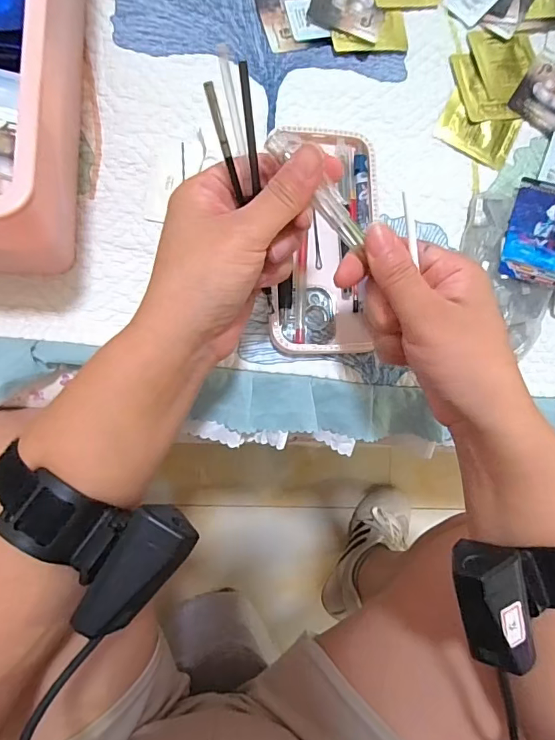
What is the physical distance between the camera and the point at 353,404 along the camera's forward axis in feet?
1.146

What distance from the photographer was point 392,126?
1.264ft

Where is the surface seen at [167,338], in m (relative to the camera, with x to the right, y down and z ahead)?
(-0.053, -0.015, 0.229)

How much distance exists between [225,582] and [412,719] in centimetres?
48.3

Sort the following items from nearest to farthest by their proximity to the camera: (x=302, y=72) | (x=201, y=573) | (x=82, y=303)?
(x=82, y=303) → (x=302, y=72) → (x=201, y=573)

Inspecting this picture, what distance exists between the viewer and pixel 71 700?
31.5 cm

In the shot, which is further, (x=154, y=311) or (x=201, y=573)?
(x=201, y=573)

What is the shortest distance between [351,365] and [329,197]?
0.450 feet

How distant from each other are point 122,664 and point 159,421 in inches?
8.98

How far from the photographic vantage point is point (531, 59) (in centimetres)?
40.5

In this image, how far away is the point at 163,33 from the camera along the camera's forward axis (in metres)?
0.372

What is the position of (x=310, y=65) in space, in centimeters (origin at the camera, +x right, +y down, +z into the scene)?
(2.8, -24.2, 38.3)

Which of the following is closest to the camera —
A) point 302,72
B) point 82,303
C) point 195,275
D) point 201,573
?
point 195,275

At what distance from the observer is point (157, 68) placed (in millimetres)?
366

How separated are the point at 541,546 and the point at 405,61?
0.387 m

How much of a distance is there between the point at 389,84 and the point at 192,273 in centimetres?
28.1

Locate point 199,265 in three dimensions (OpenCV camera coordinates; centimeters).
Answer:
(-3.7, -5.0, 22.8)

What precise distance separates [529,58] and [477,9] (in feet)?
0.200

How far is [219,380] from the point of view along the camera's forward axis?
0.341m

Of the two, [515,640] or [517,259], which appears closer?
[515,640]

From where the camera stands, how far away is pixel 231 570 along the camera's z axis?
0.781 metres

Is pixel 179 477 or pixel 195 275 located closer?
pixel 195 275

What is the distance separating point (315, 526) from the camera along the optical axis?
2.651ft
